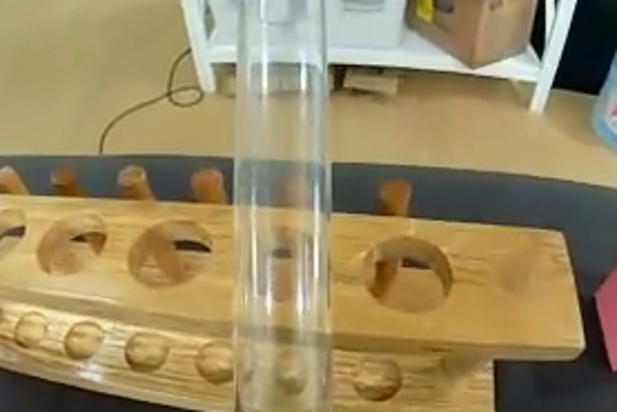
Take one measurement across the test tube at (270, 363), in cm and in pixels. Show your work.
Real size: about 2.0 cm
Edges: (237, 363), (330, 363)
Size in pixels = 330 - 237 = 93 px
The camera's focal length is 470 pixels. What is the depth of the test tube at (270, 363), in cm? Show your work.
Depth = focal length * real size / size in pixels = 470 * 2.0 / 93 = 10.1 cm
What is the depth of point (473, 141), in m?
1.33
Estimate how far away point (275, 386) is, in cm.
9.3
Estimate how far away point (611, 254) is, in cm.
20.9
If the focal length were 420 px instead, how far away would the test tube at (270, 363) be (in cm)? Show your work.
Depth = focal length * real size / size in pixels = 420 * 2.0 / 93 = 9.0 cm
